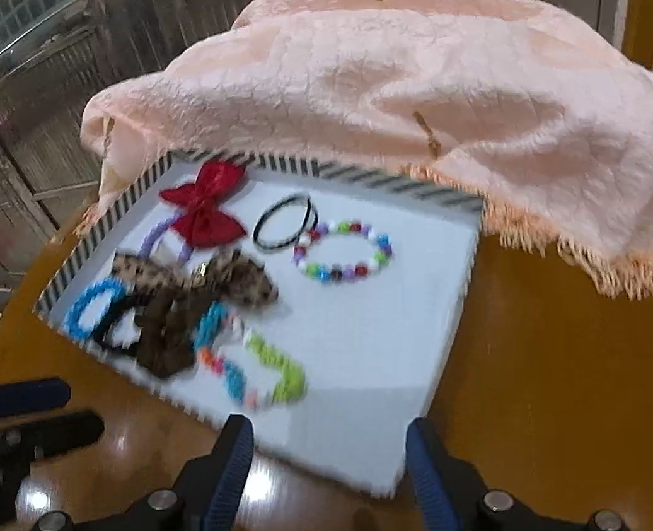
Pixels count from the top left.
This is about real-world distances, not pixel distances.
Find the distance between the spot at (452, 354) and the spot at (452, 62).
Answer:
270 mm
Figure out whether the spot at (265, 226) or the spot at (364, 355) is nearer the camera.
Answer:
The spot at (364, 355)
what depth is the spot at (266, 328) at
Answer:
266 mm
Looking at this photo, is the spot at (254, 388) or the spot at (452, 62) farther from where the picture was taken?
Answer:
The spot at (452, 62)
